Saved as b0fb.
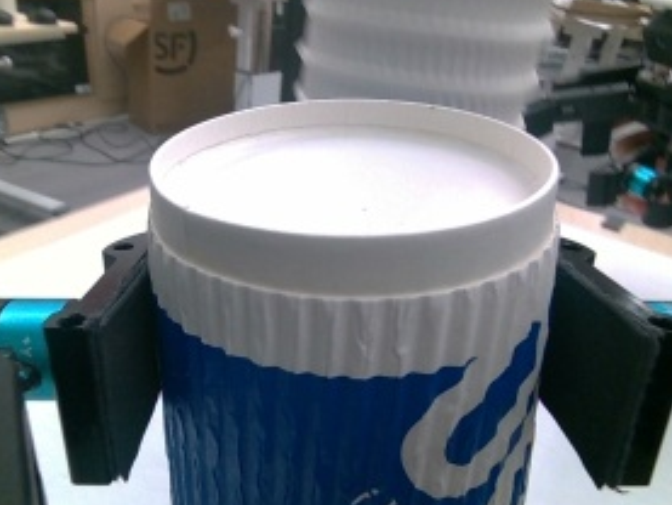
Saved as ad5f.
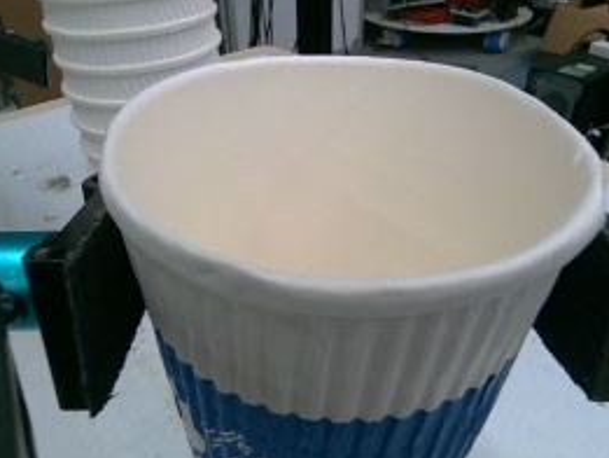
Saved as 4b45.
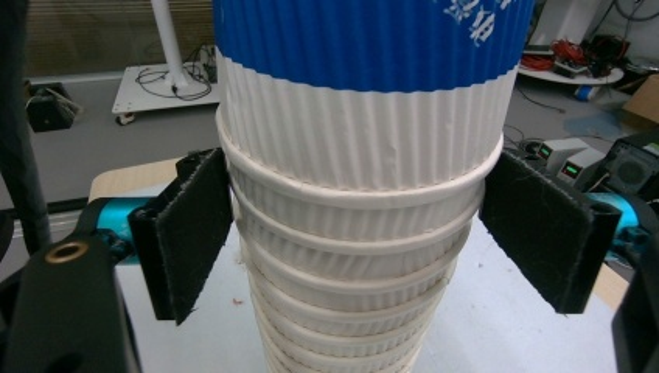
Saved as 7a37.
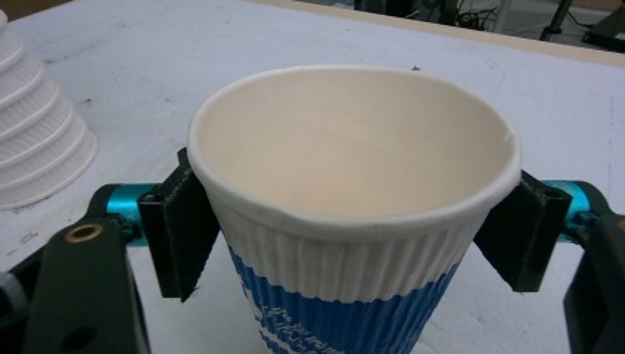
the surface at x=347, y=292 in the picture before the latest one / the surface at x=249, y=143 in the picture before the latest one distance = 0.05 metres
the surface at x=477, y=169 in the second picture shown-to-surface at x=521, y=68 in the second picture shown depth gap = 2.54 metres
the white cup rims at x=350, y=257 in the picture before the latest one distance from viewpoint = 0.08 metres
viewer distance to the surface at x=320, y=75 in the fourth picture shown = 0.11 metres
